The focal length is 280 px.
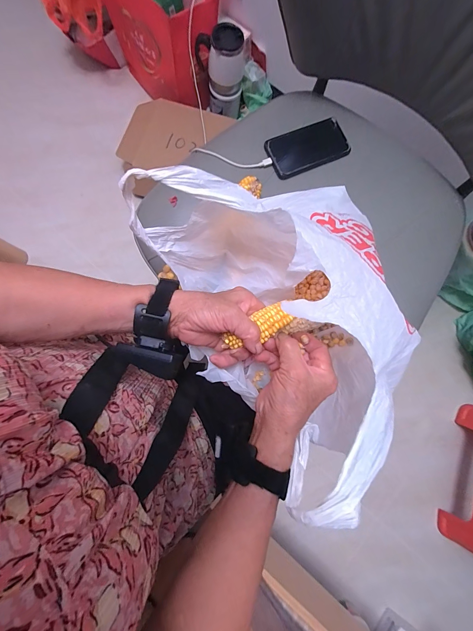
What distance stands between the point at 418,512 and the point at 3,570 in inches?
38.83

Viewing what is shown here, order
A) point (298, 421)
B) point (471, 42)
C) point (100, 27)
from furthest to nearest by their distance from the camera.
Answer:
point (100, 27) → point (471, 42) → point (298, 421)

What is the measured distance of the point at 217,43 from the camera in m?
0.729

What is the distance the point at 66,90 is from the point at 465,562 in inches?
78.10

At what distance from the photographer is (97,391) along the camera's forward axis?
0.269 meters

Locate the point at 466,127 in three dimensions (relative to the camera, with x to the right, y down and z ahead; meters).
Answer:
(0.330, -0.269, 0.399)

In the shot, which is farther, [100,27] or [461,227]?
[100,27]

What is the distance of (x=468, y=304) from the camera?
83.0 centimetres

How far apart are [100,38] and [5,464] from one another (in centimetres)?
122.8

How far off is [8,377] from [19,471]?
5.8cm

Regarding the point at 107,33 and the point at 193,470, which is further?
the point at 107,33

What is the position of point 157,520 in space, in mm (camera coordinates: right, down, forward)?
(-86, 224, 305)

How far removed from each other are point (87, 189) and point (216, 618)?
105.0 cm

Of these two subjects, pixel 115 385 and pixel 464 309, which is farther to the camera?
pixel 464 309

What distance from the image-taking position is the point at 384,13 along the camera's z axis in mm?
374

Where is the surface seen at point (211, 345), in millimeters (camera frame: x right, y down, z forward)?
(-29, 35, 325)

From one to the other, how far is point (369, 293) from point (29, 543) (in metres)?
0.275

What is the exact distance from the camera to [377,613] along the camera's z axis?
0.730 meters

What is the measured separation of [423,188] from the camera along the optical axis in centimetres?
47.2

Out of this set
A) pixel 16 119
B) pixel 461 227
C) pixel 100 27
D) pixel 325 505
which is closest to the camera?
pixel 325 505

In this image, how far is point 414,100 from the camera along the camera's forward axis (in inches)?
17.24

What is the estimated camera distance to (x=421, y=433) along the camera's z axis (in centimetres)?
82.8

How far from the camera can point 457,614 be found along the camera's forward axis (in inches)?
29.08
